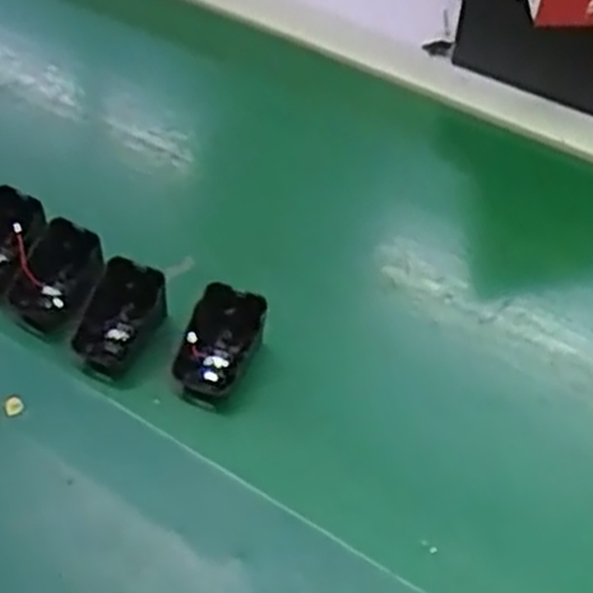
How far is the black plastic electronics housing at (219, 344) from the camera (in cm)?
56.3
